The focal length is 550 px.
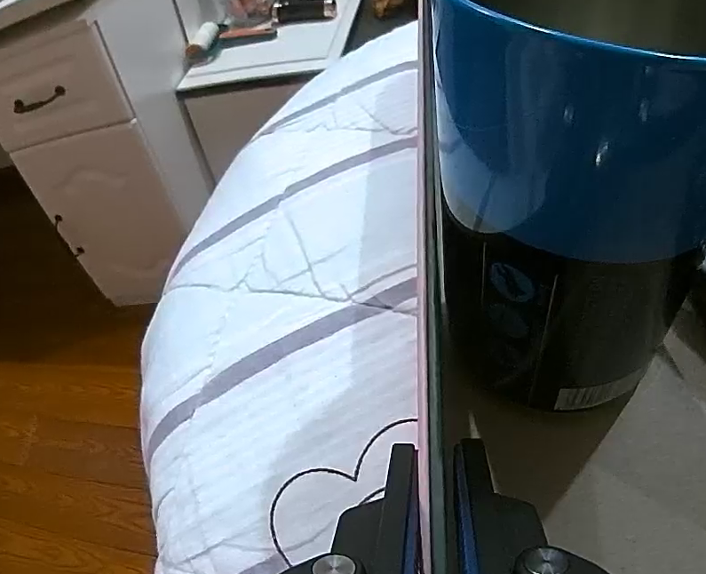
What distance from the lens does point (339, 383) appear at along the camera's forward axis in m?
0.164

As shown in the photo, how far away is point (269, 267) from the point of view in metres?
0.201

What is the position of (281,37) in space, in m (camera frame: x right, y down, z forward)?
(-0.142, -0.460, 0.938)

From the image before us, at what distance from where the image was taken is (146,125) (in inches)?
32.41

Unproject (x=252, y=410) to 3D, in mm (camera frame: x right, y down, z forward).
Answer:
(-31, 37, 164)

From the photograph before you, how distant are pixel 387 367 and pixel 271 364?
0.124 ft

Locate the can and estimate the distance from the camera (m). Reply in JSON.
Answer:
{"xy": [607, 162], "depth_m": 0.077}

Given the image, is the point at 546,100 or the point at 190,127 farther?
the point at 190,127

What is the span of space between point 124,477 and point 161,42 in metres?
0.770

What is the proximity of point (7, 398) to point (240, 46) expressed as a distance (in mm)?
914

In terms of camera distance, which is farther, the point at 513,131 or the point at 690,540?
the point at 690,540

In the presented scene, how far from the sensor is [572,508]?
129 millimetres

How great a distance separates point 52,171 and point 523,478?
0.968 metres

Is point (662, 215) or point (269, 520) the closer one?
point (662, 215)

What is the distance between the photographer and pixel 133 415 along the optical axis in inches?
38.87

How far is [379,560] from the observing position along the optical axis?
82 millimetres

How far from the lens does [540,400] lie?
13.8 cm

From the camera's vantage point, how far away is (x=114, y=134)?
2.639 feet
